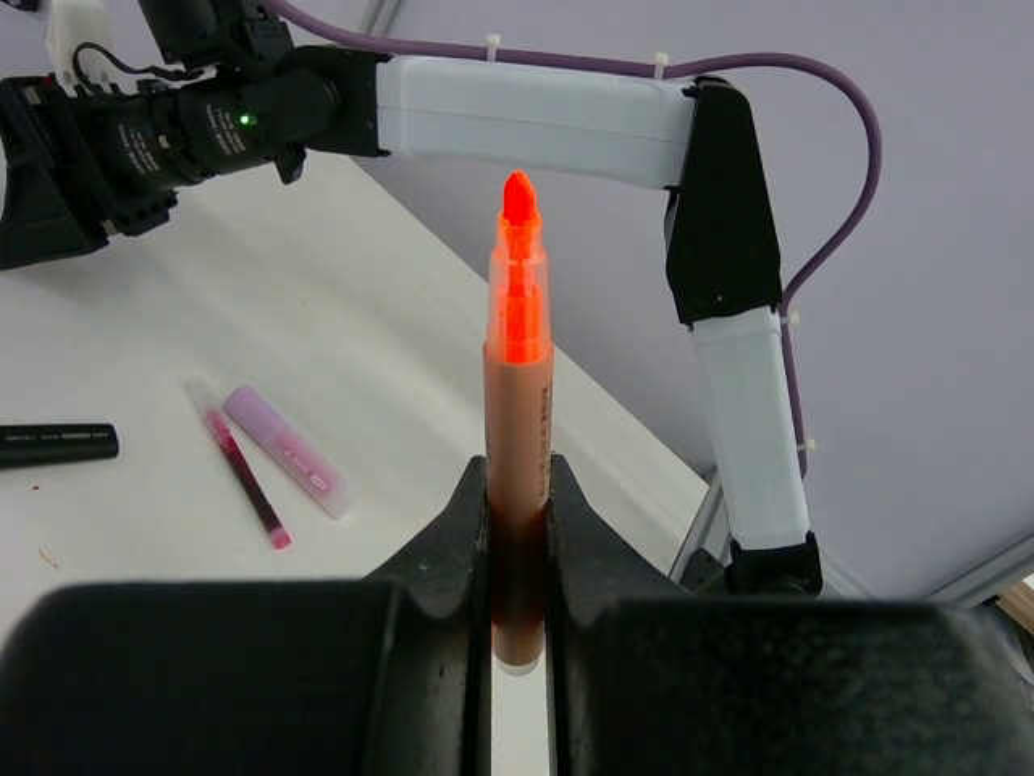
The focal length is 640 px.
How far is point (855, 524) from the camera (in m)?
0.783
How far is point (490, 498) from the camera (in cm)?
11.5
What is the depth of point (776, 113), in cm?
68.7
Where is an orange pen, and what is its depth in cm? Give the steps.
Position in the image: (517, 406)
Opposite edges: (485, 420), (551, 420)
Size in the image = 551 - 485 = 66 px
Real size: about 1.1 cm
Distance from the camera = focal length * real size / size in the image = 640 * 1.1 / 66 = 10.7 cm
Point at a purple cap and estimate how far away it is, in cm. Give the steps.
Position in the image: (254, 416)
Opposite edges: (231, 393), (274, 435)
Size in the image = sqrt((274 - 231)^2 + (435 - 393)^2) = 60 px
Real size: about 4.4 cm
Distance from the camera = focal length * real size / size in the image = 640 * 4.4 / 60 = 46.9 cm
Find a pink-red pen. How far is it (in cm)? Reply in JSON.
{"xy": [244, 476], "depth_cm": 41.7}
